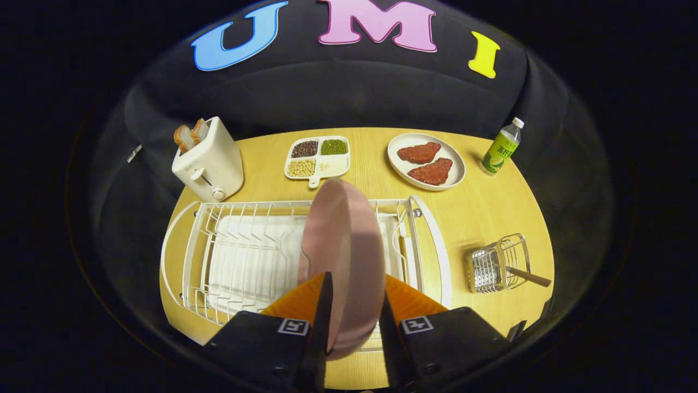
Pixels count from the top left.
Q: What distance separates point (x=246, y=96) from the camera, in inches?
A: 15.2 in, roughly.
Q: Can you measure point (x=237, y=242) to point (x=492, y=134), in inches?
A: Approximately 43.5 in.
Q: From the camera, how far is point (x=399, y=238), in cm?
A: Point (x=399, y=238) sits about 31.1 cm away.
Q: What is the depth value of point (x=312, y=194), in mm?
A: Its depth is about 371 mm.
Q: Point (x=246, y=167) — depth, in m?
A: It's roughly 0.424 m from the lens.
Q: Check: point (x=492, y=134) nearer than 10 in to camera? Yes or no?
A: No
